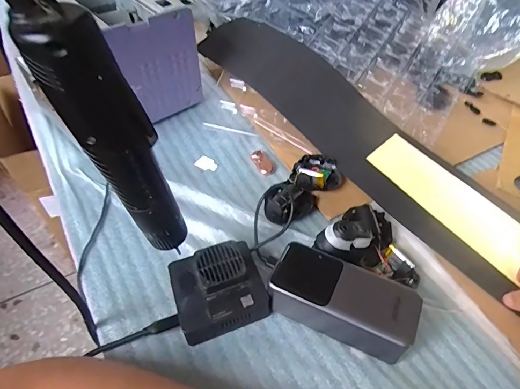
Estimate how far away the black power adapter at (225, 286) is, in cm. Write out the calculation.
Opposite edges: (177, 315), (264, 281)
Actual span ≈ 8.5 cm
Span in the image = √((264 - 177)² + (315 - 281)²) = 93 px
Focal length ≈ 370 px
Distance from the camera = focal length × actual span / span in the image = 370 × 8.5 / 93 = 33.8 cm
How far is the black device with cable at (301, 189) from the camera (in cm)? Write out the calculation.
Opposite edges: (268, 220), (334, 159)
Actual span ≈ 10.6 cm
Span in the image = √((334 - 268)² + (220 - 159)²) = 90 px
Distance from the camera = focal length × actual span / span in the image = 370 × 10.6 / 90 = 43.6 cm
